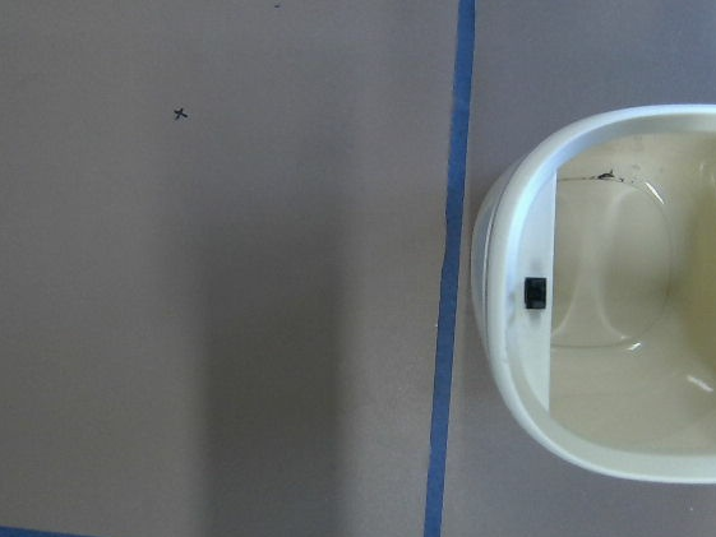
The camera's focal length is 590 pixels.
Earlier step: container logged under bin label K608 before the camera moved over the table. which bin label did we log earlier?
Bin label K608.
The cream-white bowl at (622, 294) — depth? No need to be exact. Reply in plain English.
It's about 33 cm away.
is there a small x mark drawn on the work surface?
Yes, there's a small dark x toward the upper left.
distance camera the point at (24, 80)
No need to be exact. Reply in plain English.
Around 36 cm.
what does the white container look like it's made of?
It looks like smooth, glossy plastic.
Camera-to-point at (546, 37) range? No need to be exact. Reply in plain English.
I'd say 33 cm.
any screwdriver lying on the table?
No, none in view.
